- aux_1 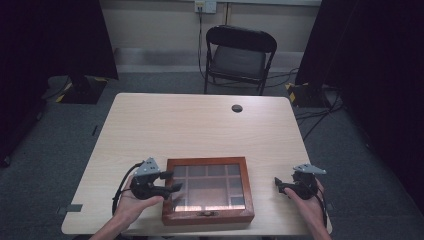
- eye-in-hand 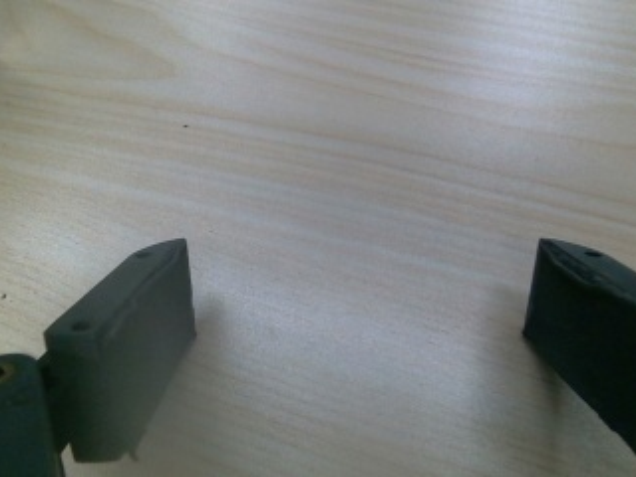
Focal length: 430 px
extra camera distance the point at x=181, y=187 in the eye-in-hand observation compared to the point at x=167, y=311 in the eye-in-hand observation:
45 millimetres
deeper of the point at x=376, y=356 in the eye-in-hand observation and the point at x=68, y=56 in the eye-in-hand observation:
the point at x=68, y=56 in the eye-in-hand observation
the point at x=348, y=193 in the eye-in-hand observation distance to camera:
125 millimetres
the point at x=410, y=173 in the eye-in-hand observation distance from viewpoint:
128 millimetres
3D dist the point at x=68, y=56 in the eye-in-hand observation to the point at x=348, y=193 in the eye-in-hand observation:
113 millimetres
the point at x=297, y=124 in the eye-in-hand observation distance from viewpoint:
137 millimetres
